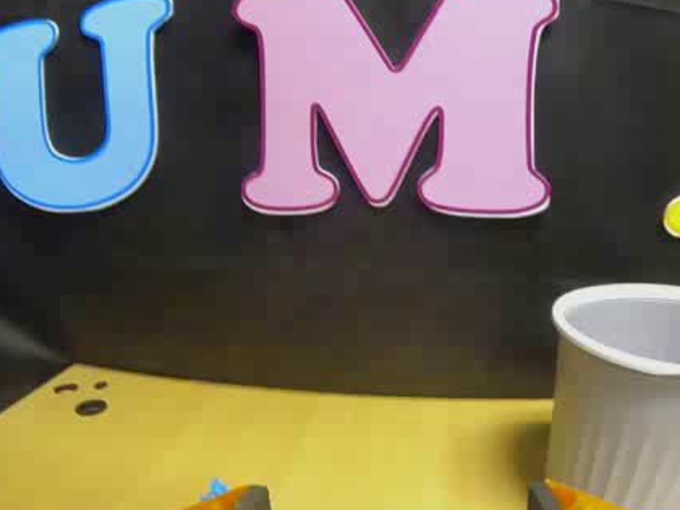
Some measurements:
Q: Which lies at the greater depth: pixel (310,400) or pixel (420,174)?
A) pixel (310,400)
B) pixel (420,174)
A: A
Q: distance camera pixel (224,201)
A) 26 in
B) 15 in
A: A
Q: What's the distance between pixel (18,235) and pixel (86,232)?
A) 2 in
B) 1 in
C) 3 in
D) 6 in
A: D
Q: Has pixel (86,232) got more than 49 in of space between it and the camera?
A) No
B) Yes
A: A
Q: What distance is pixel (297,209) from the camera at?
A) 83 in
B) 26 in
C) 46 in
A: B
